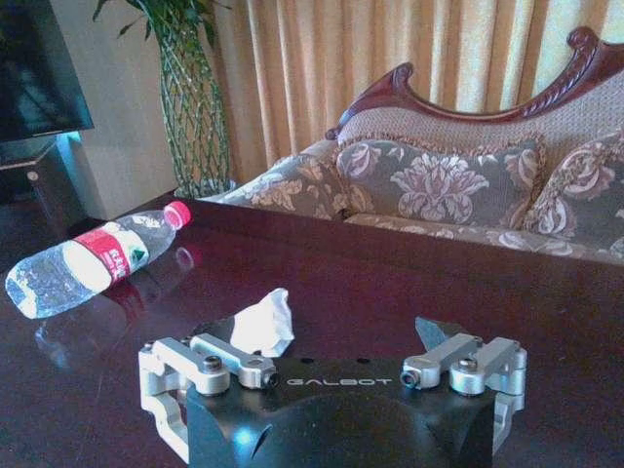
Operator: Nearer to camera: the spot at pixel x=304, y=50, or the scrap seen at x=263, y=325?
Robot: The scrap seen at x=263, y=325.
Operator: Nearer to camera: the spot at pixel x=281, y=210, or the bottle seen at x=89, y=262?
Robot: The bottle seen at x=89, y=262.
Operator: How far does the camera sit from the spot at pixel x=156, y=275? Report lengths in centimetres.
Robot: About 43.4 cm.
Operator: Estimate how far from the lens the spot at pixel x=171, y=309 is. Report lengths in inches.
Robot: About 14.7 in.
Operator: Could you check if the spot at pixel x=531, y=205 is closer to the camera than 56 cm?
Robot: No.
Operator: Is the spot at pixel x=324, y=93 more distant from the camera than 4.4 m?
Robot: No.
